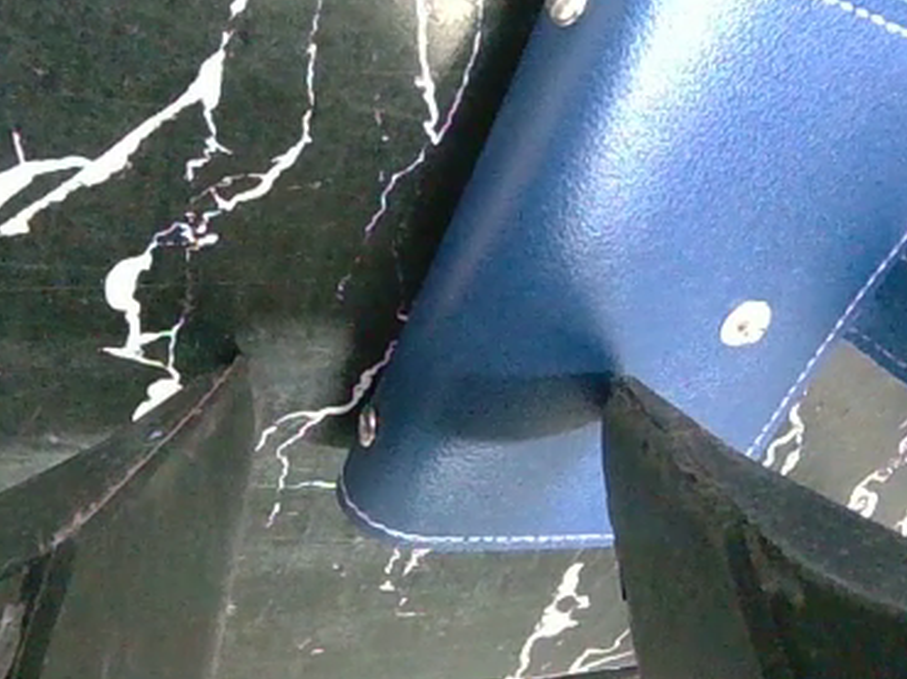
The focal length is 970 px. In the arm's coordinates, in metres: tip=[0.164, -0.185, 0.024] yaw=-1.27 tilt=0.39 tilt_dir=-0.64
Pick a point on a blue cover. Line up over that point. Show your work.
Blue cover: at (724, 155)
Where the gripper would land: (424, 388)
Gap right in the picture ~ 0.038 m
Gap up in the picture ~ 0.041 m
Picture right, in the arm's axes = (cos(yaw), sin(yaw)) = (cos(-1.27), sin(-1.27)) = (0.296, -0.955)
Picture up, in the arm's axes = (-sin(yaw), cos(yaw)) = (0.955, 0.296)
Move = gap right * picture right + gap up * picture up = 0.038 * (0.296, -0.955) + 0.041 * (0.955, 0.296) = (0.050, -0.024) m
New position = tip + move = (0.164, -0.185) + (0.050, -0.024) = (0.214, -0.209) m
Distance to move = sqrt(0.050**2 + (-0.024)**2) = 0.055 m
Lined up already (within 0.02 m)? 0.055 >= 0.02, so no
